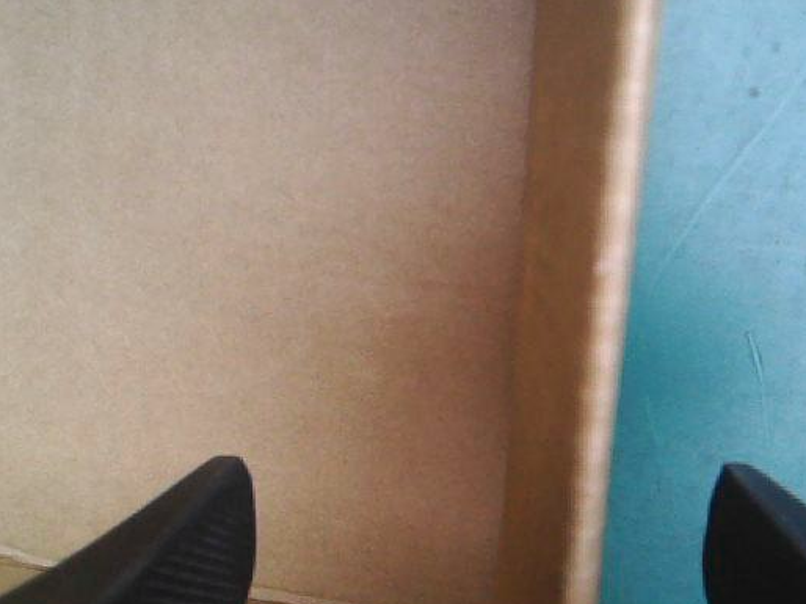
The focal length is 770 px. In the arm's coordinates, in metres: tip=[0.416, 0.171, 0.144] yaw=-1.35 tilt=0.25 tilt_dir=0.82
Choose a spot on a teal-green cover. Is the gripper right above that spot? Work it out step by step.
Teal-green cover: pixel (803, 323)
Going straight down, the gripper lands at: (511, 416)
Gap right in the image: about 0.063 m
Gap up in the image: about 0.024 m
Image right, in the arm's axes = (cos(yaw), sin(yaw)) = (cos(-1.35), sin(-1.35)) = (0.219, -0.976)
Image up, in the arm's axes = (-sin(yaw), cos(yaw)) = (0.976, 0.219)
Move = gap right * image right + gap up * image up = 0.063 * (0.219, -0.976) + 0.024 * (0.976, 0.219) = (0.037, -0.056) m
Target = tip + move = (0.416, 0.171) + (0.037, -0.056) = (0.453, 0.115) m
Distance to move = sqrt(0.037^2 + (-0.056)^2) = 0.067 m
Lined up (within 0.02 m)? 0.067 >= 0.02, so no
